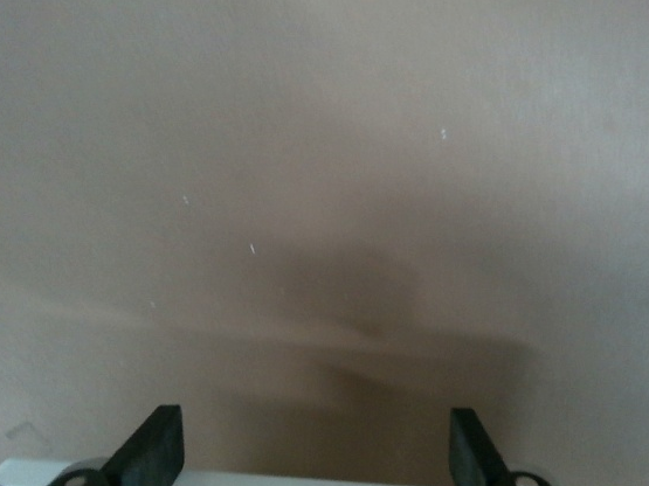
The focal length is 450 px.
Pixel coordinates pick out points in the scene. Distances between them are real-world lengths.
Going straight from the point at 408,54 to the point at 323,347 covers 135 millimeters.
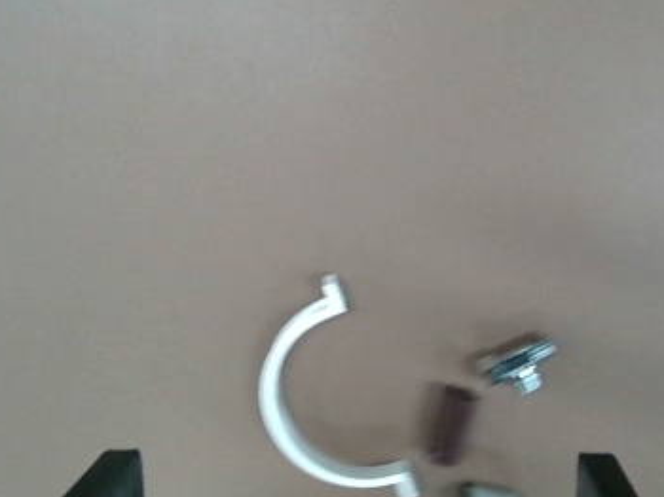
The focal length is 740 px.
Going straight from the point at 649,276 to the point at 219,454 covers 395 millimeters.
